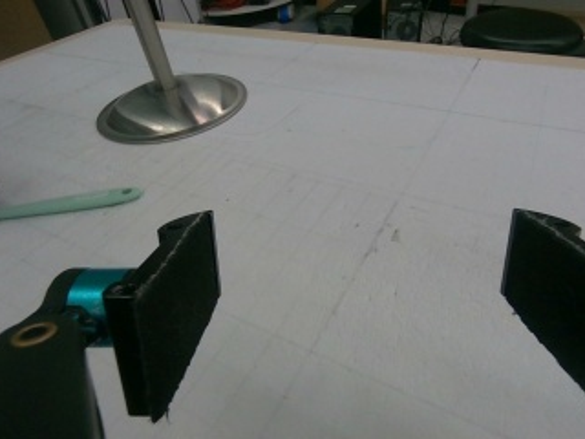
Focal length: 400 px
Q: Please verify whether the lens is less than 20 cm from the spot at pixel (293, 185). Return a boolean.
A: false
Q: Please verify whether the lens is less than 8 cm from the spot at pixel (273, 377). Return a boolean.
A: false
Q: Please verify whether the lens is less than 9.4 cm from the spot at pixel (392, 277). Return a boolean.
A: false
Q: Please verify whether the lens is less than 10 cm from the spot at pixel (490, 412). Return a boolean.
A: false
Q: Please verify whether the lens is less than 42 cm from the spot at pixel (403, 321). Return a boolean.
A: true
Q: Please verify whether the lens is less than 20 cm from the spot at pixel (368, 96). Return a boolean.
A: false
